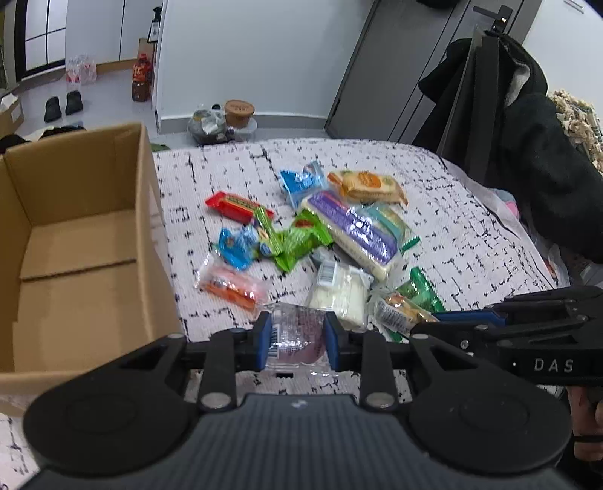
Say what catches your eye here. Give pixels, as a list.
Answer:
- clear packet (298, 337)

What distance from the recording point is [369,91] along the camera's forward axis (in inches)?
47.03

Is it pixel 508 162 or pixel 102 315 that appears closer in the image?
pixel 102 315

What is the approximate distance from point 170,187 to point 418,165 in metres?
0.41

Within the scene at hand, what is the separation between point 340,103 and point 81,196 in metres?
1.48

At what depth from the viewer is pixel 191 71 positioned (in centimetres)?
100.2

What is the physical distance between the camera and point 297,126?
1453 mm

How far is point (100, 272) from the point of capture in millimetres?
198

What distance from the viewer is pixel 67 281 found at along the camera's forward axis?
0.18 meters

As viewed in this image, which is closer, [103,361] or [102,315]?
[103,361]

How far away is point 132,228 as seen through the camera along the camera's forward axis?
9.20 inches

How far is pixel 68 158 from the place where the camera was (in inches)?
6.85

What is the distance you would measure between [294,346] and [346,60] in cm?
153.5

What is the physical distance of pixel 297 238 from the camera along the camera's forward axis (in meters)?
0.25

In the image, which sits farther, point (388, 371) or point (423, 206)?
point (423, 206)

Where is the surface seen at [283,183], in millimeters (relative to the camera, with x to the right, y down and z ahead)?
(-16, -75, 307)

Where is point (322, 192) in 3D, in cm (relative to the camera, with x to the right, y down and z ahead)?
(2.6, -6.2, 29.3)

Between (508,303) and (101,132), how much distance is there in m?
0.35
